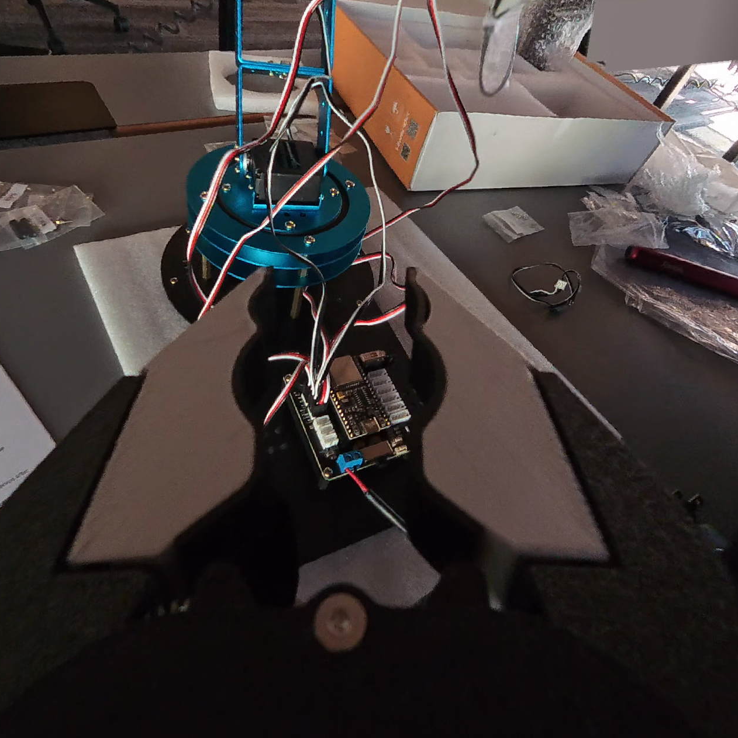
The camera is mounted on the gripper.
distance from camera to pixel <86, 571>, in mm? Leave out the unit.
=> 62
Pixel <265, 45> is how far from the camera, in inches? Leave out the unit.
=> 86.1
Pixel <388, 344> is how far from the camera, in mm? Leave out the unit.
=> 337
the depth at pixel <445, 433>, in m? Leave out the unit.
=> 0.082
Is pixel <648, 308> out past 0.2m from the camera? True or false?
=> True
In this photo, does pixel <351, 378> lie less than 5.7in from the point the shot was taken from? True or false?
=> False
